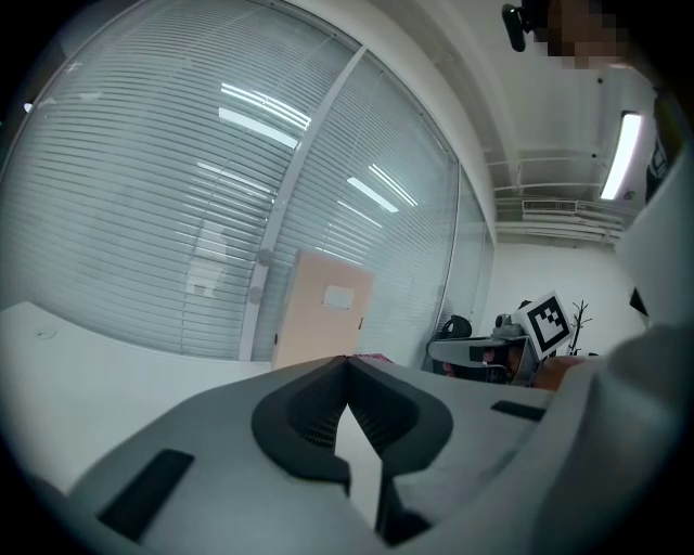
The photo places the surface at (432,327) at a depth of 100.4cm.
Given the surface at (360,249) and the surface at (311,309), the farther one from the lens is the surface at (360,249).
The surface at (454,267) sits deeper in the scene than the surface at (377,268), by 44.8cm.
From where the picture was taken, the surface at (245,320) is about 36.2cm away.
